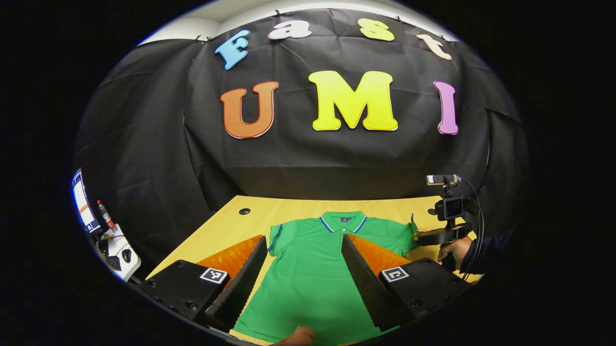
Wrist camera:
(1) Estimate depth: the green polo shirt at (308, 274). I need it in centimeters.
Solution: Around 30.7 cm.
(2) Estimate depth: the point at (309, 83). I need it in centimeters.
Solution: Around 52.7 cm.
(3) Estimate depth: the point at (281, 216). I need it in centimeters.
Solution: Around 58.3 cm.
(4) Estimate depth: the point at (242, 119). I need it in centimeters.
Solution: Around 62.5 cm.
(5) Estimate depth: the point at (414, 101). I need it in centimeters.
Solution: Around 45.1 cm.
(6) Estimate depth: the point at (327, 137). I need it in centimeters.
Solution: Around 58.2 cm.
